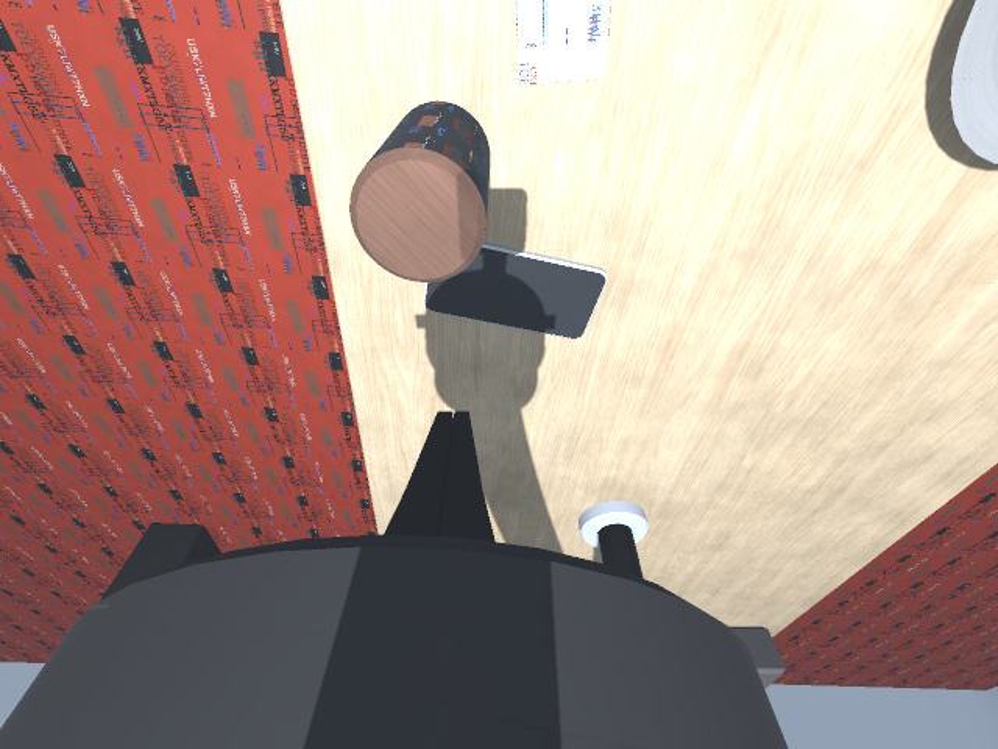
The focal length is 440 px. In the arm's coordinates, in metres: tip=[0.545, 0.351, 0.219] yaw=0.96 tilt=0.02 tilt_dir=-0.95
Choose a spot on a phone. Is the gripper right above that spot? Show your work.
Phone: pixel (521, 292)
Where the gripper would land: (478, 206)
Offset right in the picture: about 0.028 m
Offset up in the picture: about -0.111 m
Picture right, in the arm's axes = (cos(yaw), sin(yaw)) = (cos(0.96), sin(0.96)) = (0.574, 0.819)
Picture up, in the arm's axes = (-sin(yaw), cos(yaw)) = (-0.819, 0.574)
Move = offset right * picture right + offset up * picture up = 0.028 * (0.574, 0.819) + (-0.111) * (-0.819, 0.574) = (0.107, -0.041) m
New position = tip + move = (0.545, 0.351) + (0.107, -0.041) = (0.652, 0.310) m
Distance to move = sqrt(0.107^2 + (-0.041)^2) = 0.115 m
Lined up (within 0.02 m)? 0.115 >= 0.02, so no
